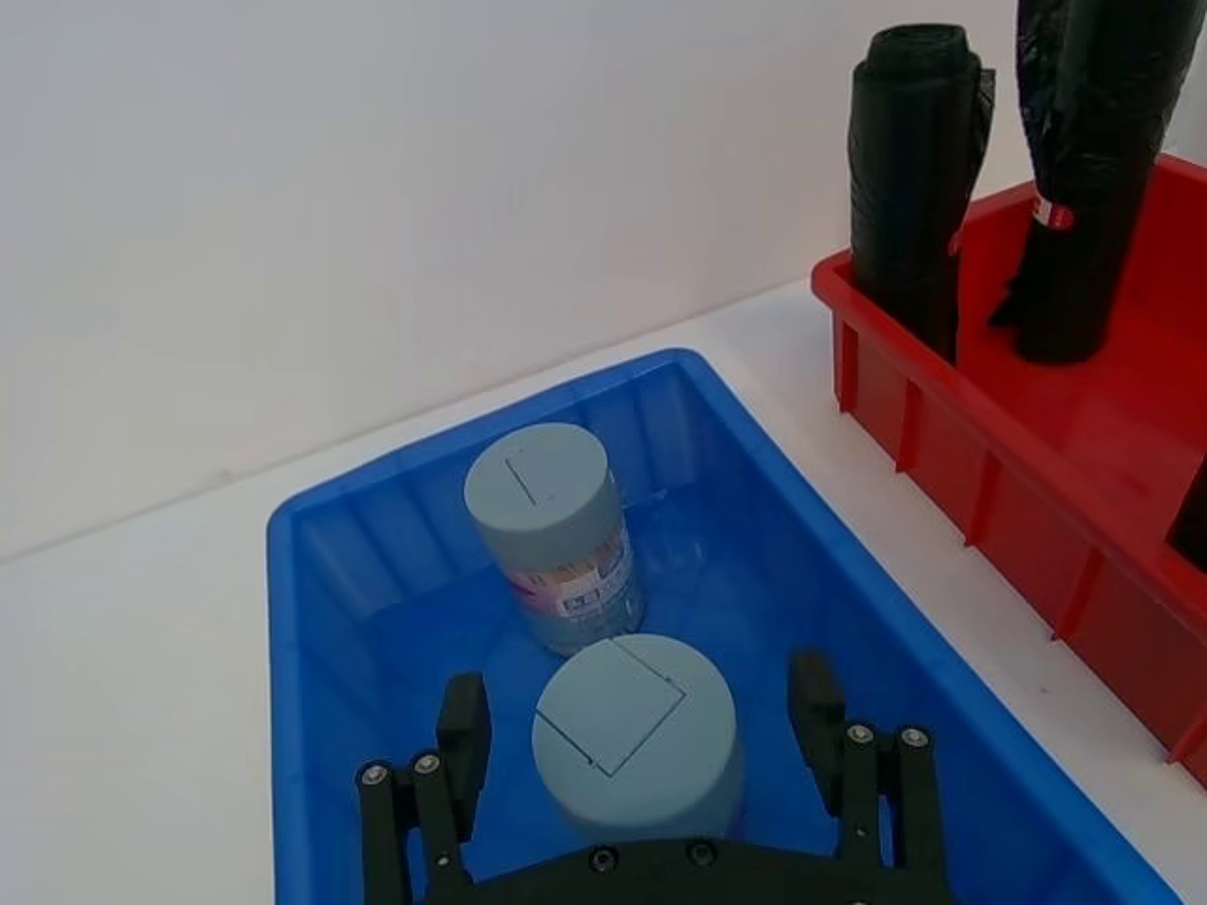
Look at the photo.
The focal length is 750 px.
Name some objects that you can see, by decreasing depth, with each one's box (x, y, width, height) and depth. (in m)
blue plastic bin: [268, 351, 911, 554]; 0.303 m
black plastic bag roll: [992, 0, 215, 364]; 0.266 m
black plastic bag roll: [849, 25, 145, 337]; 0.241 m
jar with grey lid: [464, 422, 181, 234]; 0.230 m
red plastic bin: [813, 156, 394, 628]; 0.217 m

